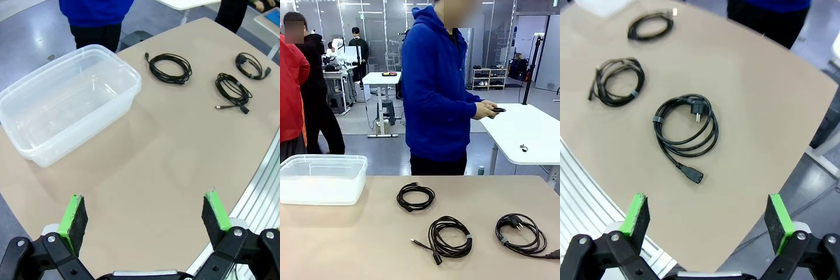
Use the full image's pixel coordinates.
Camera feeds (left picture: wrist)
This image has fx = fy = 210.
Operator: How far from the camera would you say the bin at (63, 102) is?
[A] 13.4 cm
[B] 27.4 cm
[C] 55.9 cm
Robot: C
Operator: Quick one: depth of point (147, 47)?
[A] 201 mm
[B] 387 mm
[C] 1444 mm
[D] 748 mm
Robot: D
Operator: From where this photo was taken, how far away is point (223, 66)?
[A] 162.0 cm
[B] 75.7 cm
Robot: B
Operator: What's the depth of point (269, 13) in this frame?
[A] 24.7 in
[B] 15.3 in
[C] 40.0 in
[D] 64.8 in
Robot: D
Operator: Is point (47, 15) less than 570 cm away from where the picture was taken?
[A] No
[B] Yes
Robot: B
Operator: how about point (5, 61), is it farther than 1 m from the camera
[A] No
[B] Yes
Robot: B
